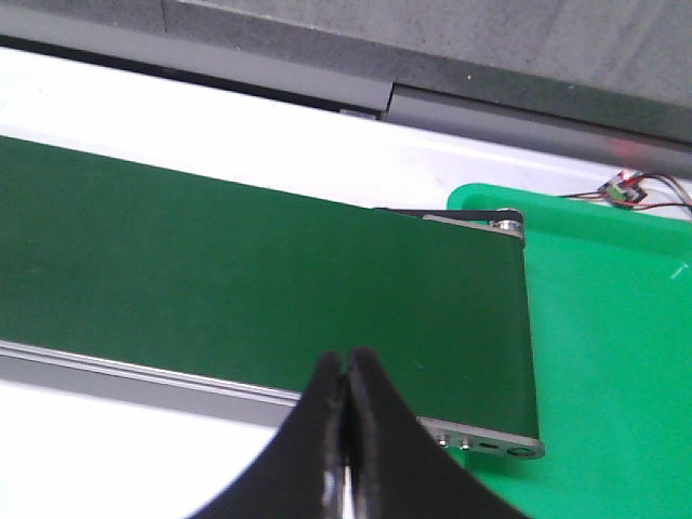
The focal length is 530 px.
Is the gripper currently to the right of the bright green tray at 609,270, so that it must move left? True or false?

false

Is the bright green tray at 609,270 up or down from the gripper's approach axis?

Shift down.

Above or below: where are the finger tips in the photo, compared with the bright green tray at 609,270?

In the photo, the finger tips are below the bright green tray at 609,270.

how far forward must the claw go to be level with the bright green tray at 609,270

35.1 centimeters in the pointing direction.

